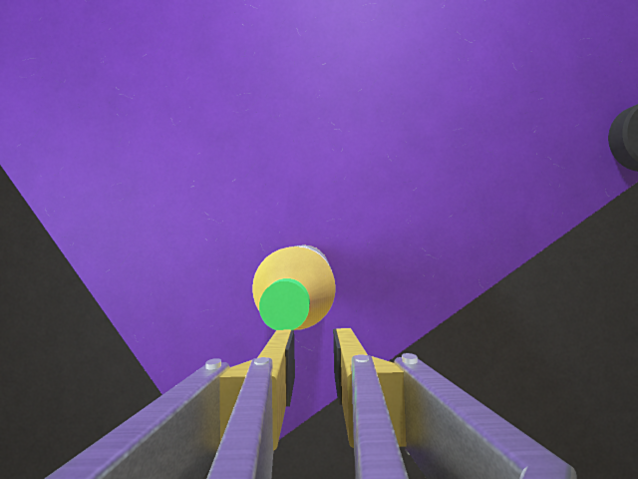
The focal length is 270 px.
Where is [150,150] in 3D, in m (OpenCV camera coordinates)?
(-0.230, -0.121, 0.364)

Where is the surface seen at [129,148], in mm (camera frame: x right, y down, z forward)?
(-259, -124, 364)

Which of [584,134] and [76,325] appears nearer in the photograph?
[584,134]

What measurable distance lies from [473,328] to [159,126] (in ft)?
4.359

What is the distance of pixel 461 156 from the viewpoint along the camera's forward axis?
1.189ft

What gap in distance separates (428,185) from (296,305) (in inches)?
11.12

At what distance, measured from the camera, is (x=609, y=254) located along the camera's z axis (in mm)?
1180

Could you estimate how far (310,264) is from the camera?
0.671 feet

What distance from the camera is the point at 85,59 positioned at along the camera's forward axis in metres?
0.366

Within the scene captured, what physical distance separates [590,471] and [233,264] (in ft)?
5.975

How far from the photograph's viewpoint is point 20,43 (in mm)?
366

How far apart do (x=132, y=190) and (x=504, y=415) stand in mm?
1584

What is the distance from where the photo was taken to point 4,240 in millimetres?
1191

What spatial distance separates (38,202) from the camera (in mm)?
364

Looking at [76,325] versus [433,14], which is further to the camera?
[76,325]

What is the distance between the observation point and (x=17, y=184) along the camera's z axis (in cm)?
36.4

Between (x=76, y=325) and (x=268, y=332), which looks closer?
(x=268, y=332)
